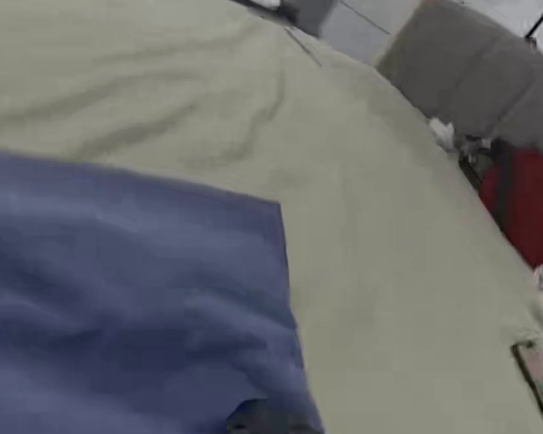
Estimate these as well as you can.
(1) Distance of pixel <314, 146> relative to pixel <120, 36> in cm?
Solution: 25.2
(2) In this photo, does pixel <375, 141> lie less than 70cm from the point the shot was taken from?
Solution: Yes.
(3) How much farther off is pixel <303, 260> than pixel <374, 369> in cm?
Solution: 3.8
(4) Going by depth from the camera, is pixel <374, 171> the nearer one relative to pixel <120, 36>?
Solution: No.
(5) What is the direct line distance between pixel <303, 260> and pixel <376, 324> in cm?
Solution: 6.8
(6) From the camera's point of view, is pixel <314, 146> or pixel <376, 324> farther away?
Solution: pixel <314, 146>
